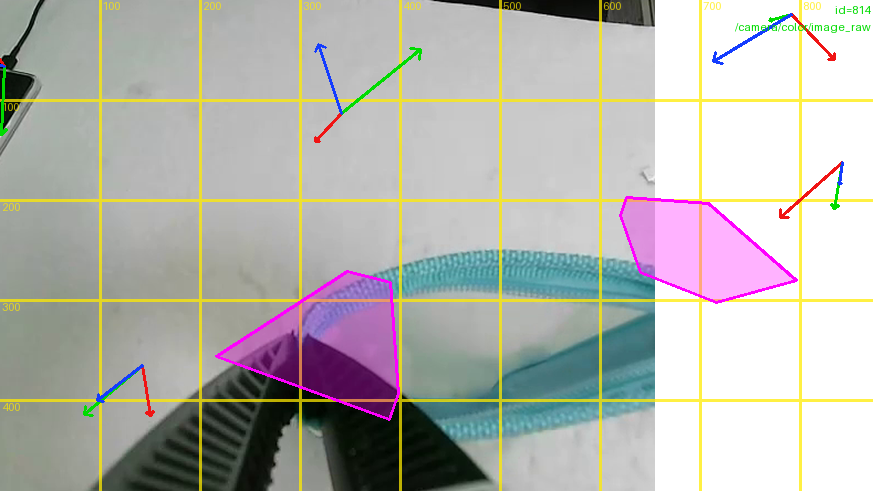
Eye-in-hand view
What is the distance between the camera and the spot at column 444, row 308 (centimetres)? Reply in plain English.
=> In camera coordinates, the spot at column 444, row 308 has a depth of 29.1 centimetres.
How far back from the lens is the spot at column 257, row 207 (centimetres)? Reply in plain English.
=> From the look of it, the spot at column 257, row 207 is 30.5 centimetres from the camera.
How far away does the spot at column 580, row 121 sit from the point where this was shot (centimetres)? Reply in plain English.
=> From the look of it, the spot at column 580, row 121 is 32.0 centimetres from the camera.
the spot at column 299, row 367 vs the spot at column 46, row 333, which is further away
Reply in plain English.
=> Looking at the spot at column 299, row 367 and the spot at column 46, row 333, the one further back is the spot at column 46, row 333.
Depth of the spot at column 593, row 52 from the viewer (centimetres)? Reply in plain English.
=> From the viewpoint of this photo, the spot at column 593, row 52 is 32.7 centimetres away.
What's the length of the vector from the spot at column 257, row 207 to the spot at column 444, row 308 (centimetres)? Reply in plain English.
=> The straight-line distance between the spot at column 257, row 207 and the spot at column 444, row 308 is 12.6 centimetres.
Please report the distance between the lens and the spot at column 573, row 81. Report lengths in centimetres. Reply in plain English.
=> The spot at column 573, row 81 has a depth from the camera of 32.4 centimetres.
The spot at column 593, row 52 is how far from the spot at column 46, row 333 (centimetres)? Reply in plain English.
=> The direct distance between the spot at column 46, row 333 and the spot at column 593, row 52 works out to 37.9 centimetres.
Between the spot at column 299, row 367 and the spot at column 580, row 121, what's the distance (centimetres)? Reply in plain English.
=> Going straight from the spot at column 299, row 367 to the spot at column 580, row 121 covers 27.6 centimetres.
